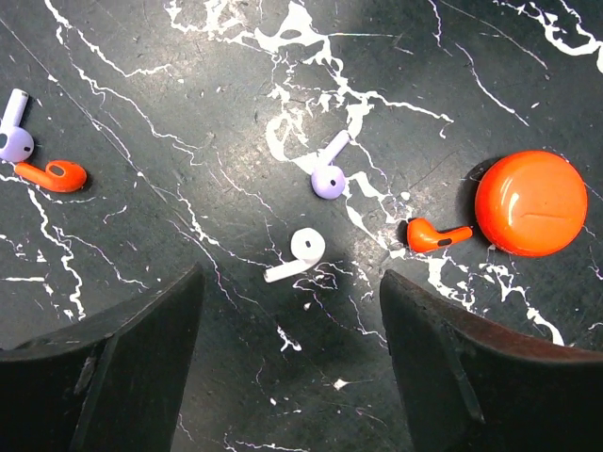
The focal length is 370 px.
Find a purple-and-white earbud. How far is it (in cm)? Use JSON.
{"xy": [15, 138], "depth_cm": 15.8}
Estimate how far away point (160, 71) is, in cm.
17.1
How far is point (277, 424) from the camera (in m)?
0.182
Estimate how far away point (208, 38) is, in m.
0.172
